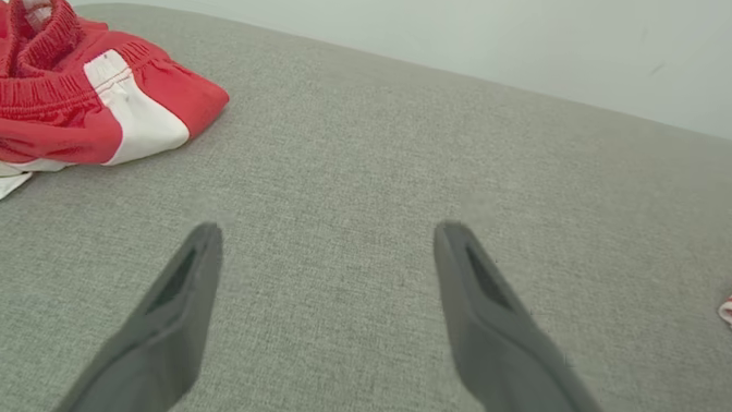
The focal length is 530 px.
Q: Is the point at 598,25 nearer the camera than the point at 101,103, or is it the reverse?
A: It's the point at 101,103.
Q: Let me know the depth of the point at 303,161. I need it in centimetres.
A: It's 31.1 centimeters away.
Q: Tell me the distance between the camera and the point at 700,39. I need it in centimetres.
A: It's 61.2 centimeters away.
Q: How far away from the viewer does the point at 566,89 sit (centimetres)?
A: Depth: 65.5 centimeters.
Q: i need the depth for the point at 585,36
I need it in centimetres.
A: About 62.1 centimeters from the camera.
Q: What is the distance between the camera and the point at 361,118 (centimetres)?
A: About 36.4 centimeters.
